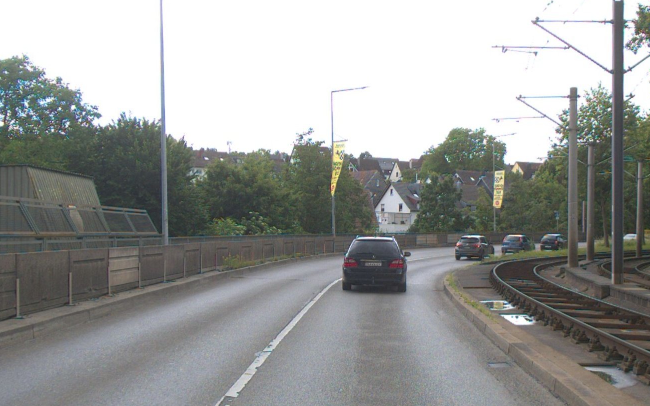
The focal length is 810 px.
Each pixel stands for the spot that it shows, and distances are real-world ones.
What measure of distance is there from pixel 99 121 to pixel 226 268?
1080 inches

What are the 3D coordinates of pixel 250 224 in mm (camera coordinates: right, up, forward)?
(-4865, -1395, 53857)

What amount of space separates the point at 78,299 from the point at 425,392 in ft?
28.1

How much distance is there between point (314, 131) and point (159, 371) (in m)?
56.6

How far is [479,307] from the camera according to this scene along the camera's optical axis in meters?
15.6

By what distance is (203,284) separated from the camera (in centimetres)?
2256

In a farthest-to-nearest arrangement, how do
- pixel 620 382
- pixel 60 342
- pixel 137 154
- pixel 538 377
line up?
1. pixel 137 154
2. pixel 60 342
3. pixel 538 377
4. pixel 620 382

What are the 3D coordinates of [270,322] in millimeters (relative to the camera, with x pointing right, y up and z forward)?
(-947, -2010, 14309)

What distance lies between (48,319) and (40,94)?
41.1m

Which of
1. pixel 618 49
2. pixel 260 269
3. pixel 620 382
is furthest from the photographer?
pixel 260 269

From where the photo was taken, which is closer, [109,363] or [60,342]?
[109,363]

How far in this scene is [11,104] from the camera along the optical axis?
52690 millimetres

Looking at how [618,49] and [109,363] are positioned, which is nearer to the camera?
[109,363]

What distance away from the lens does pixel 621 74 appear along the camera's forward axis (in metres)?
19.9

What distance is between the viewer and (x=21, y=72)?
49282 millimetres

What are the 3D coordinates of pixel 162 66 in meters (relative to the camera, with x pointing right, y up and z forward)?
(-5.22, 4.20, 26.71)

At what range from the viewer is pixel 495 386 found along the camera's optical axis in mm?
8304

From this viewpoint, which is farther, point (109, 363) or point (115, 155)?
point (115, 155)

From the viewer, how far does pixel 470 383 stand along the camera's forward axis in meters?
8.44

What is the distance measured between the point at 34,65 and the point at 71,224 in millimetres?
33505

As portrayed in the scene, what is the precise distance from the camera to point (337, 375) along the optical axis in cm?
897

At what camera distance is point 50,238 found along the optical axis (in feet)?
57.7

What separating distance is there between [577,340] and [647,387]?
10.8ft
